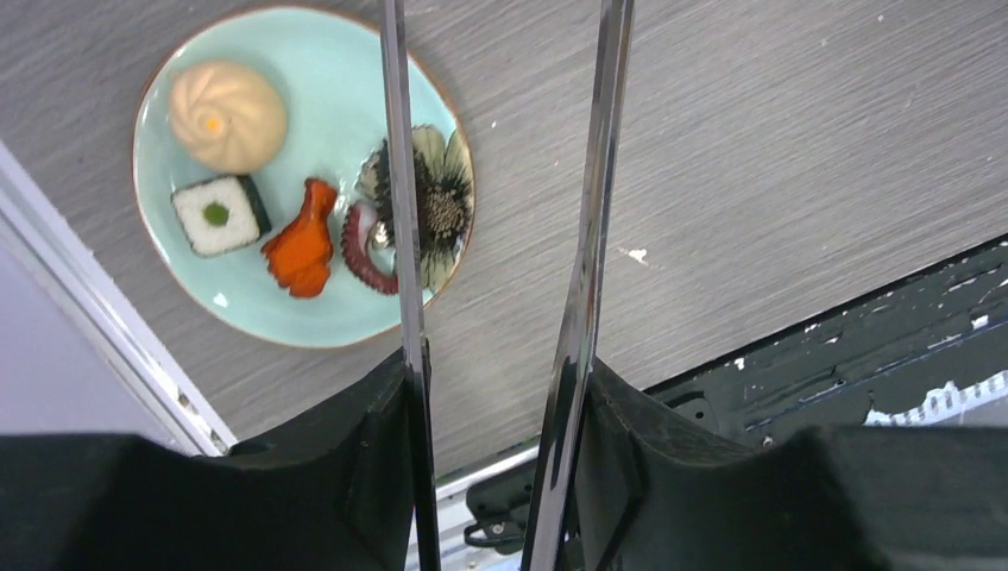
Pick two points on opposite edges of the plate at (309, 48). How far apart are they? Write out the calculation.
Real size ≈ 12.8 cm
Edges: (135, 189), (359, 173)
Size in pixels = √((359 - 135)² + (189 - 173)²) = 225 px
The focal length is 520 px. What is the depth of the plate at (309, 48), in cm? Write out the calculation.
Distance = focal length · real size / size in pixels = 520 · 12.8 / 225 = 29.6 cm
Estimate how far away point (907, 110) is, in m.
0.322
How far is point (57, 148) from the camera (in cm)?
30.7
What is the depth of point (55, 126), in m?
0.303
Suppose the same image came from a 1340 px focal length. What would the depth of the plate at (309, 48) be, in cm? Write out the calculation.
Distance = focal length · real size / size in pixels = 1340 · 12.8 / 225 = 76.2 cm
